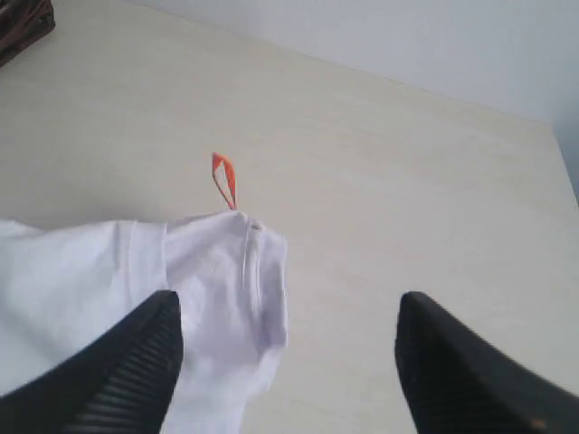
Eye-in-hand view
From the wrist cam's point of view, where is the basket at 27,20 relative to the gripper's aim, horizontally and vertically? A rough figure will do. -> 23 cm to the left and 8 cm up
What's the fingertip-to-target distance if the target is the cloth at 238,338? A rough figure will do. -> about 19 cm
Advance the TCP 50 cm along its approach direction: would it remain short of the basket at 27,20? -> no
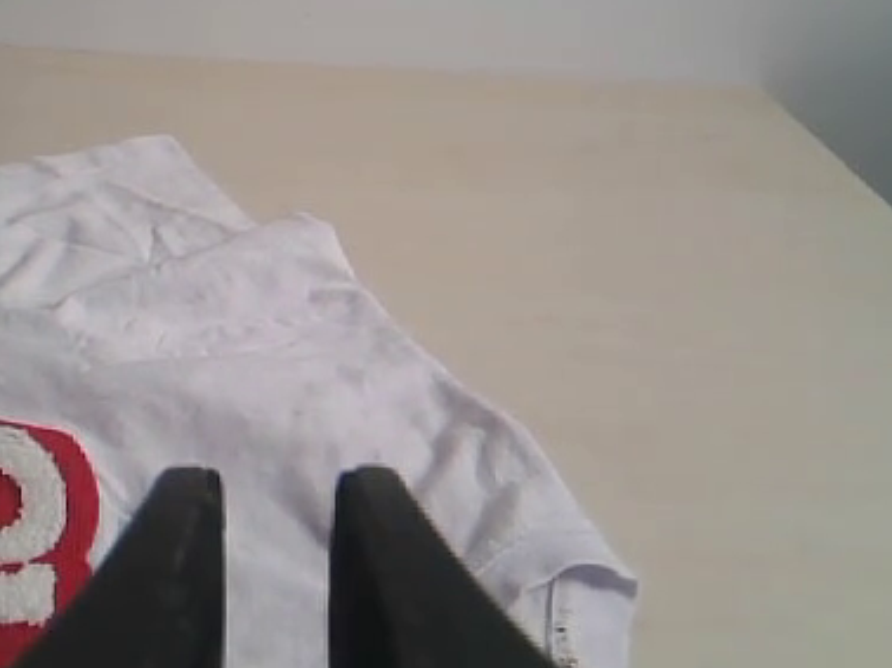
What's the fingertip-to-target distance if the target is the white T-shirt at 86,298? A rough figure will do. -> about 36 cm
